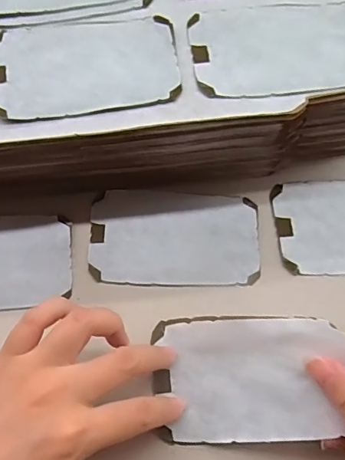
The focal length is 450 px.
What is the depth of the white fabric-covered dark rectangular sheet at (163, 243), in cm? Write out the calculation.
Opposite edges: (88, 247), (258, 246)
Actual size ~ 12.3 cm
Apparent size = sqrt((258 - 88)**2 + (247 - 246)**2) = 170 px
Depth = focal length * actual size / apparent size = 450 * 12.3 / 170 = 32.6 cm
